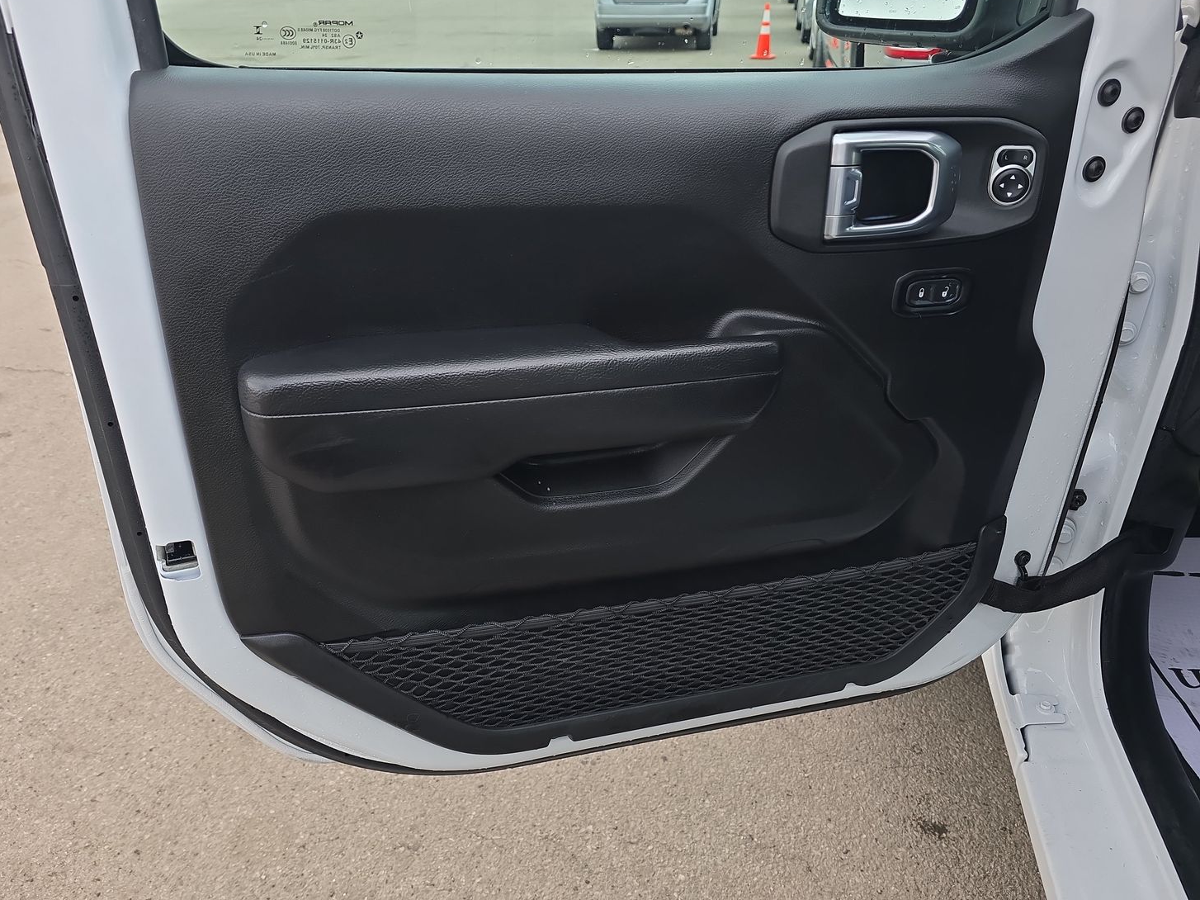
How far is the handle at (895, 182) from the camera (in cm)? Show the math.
Edges: (826, 185), (956, 185)
Physical size ≈ 10.6 cm
Size in the image = 956 - 826 = 130 px
Focal length ≈ 880 px
Distance from the camera = focal length * physical size / size in the image = 880 * 10.6 / 130 = 71.8 cm
